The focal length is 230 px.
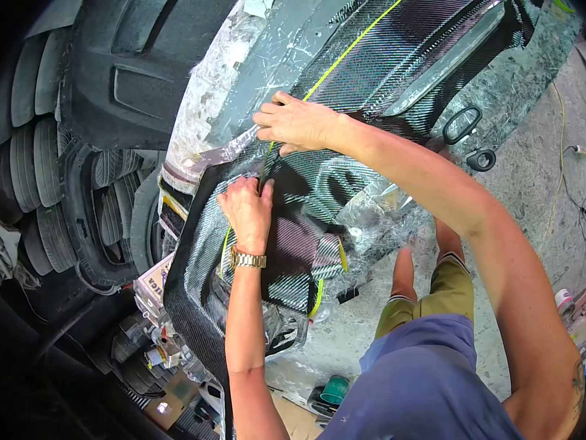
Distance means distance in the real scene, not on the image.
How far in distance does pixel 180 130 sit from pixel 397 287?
36.88 inches

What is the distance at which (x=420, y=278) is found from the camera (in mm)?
1168

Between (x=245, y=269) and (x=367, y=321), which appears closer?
(x=245, y=269)

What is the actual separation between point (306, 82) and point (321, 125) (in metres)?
0.107

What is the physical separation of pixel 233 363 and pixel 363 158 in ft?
1.180

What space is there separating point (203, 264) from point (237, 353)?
265 millimetres

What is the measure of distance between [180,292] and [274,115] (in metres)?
0.503

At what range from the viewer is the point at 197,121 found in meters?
0.532

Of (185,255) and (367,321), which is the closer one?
(185,255)

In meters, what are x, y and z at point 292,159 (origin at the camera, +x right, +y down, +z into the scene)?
(-0.001, -0.116, 0.420)

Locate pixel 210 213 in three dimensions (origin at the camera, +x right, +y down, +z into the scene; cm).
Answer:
(-17.2, -1.5, 44.8)

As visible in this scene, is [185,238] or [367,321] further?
[367,321]

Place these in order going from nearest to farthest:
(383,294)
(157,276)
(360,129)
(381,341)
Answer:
(360,129)
(381,341)
(157,276)
(383,294)

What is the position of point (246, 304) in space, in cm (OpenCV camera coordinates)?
(-7.5, 13.1, 33.3)

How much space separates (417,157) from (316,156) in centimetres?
21.4

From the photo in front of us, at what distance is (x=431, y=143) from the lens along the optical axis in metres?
0.318

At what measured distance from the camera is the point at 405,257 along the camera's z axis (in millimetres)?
913

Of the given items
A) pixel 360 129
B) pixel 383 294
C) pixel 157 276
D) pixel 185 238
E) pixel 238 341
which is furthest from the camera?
pixel 383 294

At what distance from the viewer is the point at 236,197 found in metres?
0.365

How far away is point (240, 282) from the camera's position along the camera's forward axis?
345 millimetres

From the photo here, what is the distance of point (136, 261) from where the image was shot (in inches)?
62.61

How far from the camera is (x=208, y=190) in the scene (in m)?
0.430

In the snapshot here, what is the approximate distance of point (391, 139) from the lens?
0.247m
